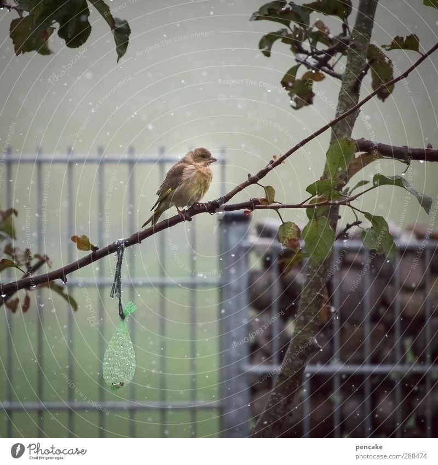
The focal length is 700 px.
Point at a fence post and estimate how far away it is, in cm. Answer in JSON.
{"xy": [234, 326], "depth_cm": 122.7}
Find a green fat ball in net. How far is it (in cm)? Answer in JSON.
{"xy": [120, 355], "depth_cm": 95.6}
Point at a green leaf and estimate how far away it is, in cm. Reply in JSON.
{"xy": [404, 185], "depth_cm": 90.8}
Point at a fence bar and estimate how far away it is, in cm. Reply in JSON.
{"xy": [132, 263], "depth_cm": 112.7}
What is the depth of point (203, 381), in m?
1.175
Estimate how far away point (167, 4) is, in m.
0.995
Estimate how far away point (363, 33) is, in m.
0.982
